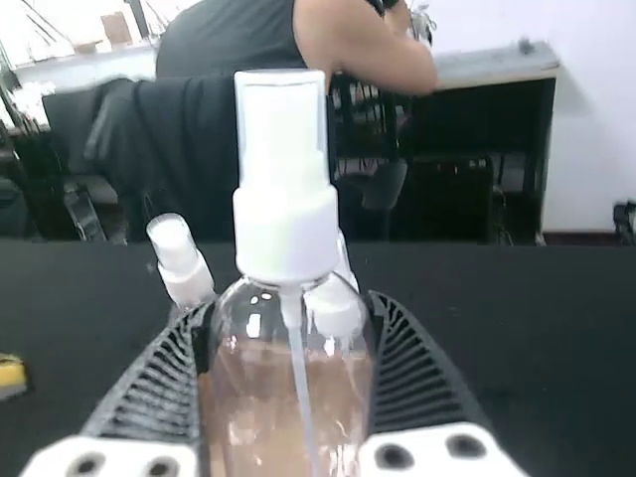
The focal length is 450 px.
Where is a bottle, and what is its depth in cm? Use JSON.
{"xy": [182, 265], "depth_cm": 21.1}
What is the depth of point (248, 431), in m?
0.11
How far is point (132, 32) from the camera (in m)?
2.36
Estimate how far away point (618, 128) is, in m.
1.57
